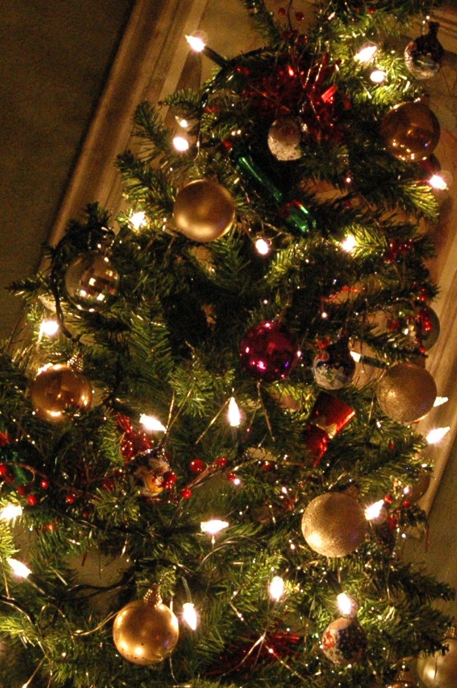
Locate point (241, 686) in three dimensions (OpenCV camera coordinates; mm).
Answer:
(19, 508, 1118)

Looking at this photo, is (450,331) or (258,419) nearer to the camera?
(258,419)

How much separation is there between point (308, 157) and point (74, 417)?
52 cm

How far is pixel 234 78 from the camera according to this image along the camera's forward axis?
125cm

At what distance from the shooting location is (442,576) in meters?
1.78

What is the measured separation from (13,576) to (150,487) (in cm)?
32

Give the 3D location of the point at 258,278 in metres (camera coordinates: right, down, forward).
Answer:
(0.05, -0.10, 1.24)

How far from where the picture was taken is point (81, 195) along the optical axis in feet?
5.92

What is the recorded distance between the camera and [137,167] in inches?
47.7

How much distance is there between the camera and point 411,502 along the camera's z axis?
1.42 m

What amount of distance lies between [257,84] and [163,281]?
36 centimetres

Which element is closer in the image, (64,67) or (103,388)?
(103,388)

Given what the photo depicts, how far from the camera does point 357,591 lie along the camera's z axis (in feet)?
3.85

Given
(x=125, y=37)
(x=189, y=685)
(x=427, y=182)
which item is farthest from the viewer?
(x=125, y=37)

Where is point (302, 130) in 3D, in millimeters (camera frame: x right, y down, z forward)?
(110, -315, 1166)

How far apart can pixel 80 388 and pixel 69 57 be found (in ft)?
3.52

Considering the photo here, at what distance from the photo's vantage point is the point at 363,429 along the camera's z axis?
1260 millimetres

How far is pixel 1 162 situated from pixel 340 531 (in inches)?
48.1

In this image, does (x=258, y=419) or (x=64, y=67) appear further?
(x=64, y=67)

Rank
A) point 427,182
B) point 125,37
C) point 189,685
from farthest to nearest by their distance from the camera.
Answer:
1. point 125,37
2. point 427,182
3. point 189,685

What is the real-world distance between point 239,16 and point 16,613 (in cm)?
139

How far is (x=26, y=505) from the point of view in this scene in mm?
1085

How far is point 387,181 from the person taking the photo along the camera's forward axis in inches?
48.4
